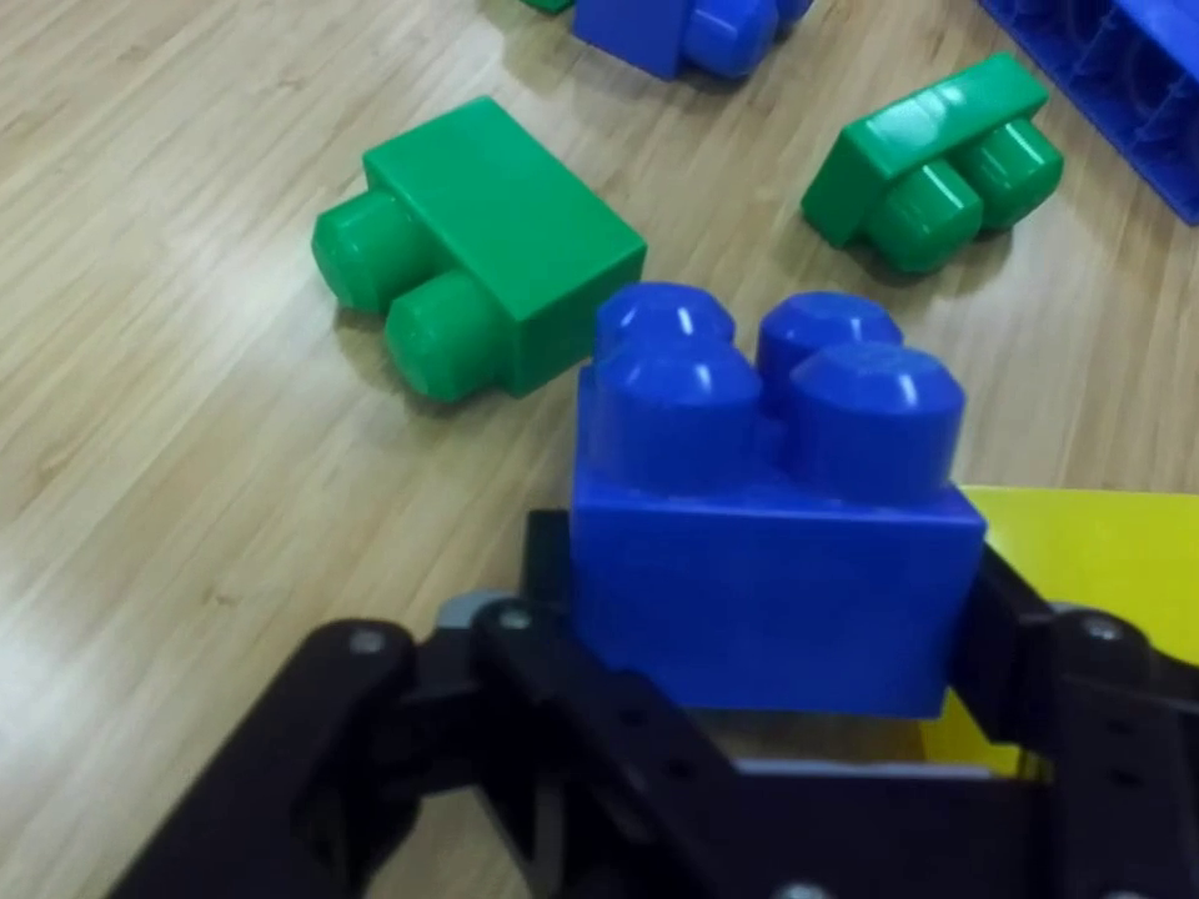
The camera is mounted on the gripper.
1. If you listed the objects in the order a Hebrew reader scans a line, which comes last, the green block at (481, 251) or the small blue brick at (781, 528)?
the green block
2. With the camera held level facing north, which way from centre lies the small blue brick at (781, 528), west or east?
east
